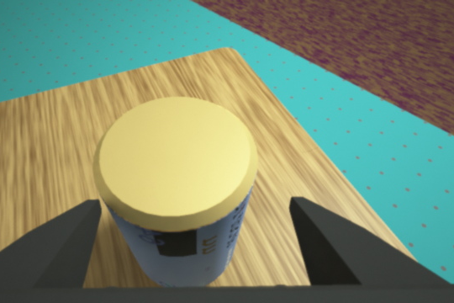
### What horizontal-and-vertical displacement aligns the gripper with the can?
7 millimetres left / 7 millimetres up

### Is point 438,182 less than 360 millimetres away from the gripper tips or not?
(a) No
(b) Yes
b

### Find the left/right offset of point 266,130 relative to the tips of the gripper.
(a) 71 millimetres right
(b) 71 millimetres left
a

